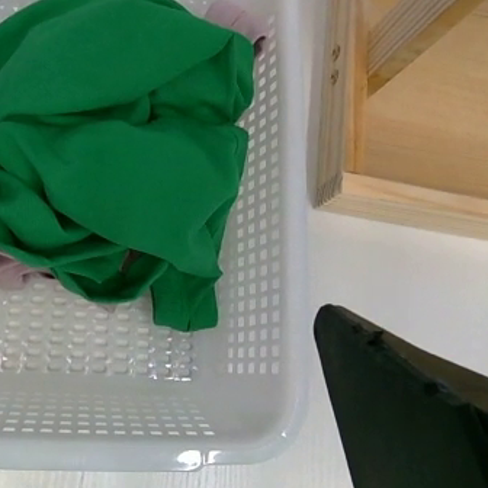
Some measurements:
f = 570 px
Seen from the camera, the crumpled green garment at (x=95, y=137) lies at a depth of 33.4 cm.
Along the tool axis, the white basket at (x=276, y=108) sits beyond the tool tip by 23.0 cm.
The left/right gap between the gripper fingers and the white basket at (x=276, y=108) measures 7.6 cm right.
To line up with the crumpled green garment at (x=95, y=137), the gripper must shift left.
